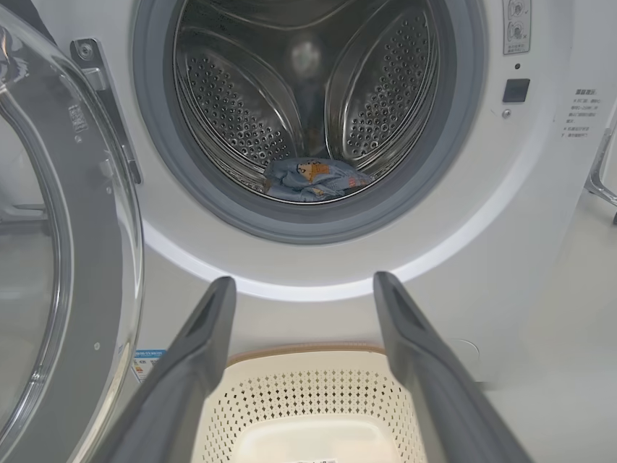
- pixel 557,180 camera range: 35 centimetres
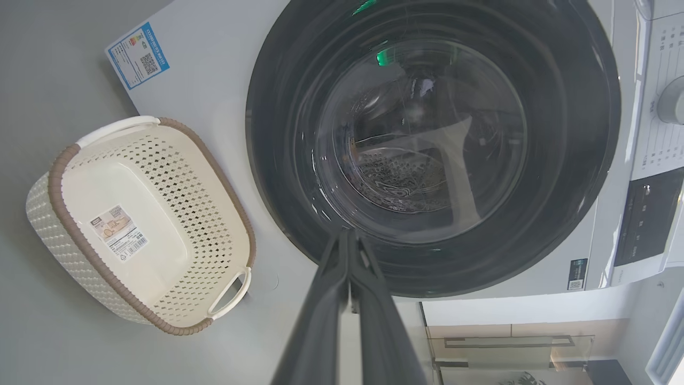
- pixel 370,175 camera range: 42 centimetres
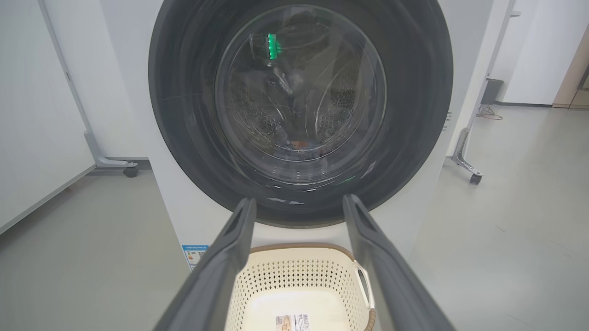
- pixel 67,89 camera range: 79 centimetres
